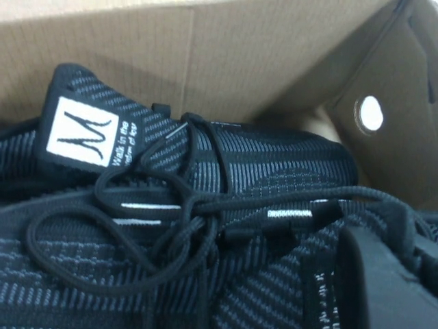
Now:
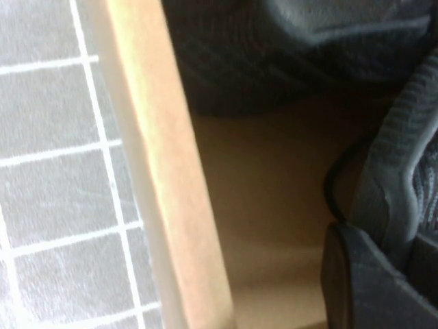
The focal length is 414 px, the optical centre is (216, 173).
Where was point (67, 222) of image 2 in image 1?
out of view
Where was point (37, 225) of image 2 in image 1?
out of view
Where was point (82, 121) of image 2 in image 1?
out of view
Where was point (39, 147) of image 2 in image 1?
out of view
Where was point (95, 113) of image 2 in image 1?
out of view
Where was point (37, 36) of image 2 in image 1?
out of view
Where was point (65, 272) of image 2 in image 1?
out of view
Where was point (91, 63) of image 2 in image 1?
out of view
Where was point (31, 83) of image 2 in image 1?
out of view
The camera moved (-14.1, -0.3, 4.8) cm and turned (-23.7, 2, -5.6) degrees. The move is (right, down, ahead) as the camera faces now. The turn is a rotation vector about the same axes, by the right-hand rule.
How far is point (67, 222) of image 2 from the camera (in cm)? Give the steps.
In image 1: out of view, so can't triangulate
Depth ~ 19.1 cm
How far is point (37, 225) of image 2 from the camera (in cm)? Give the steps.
In image 1: out of view, so can't triangulate
Depth ~ 18.8 cm
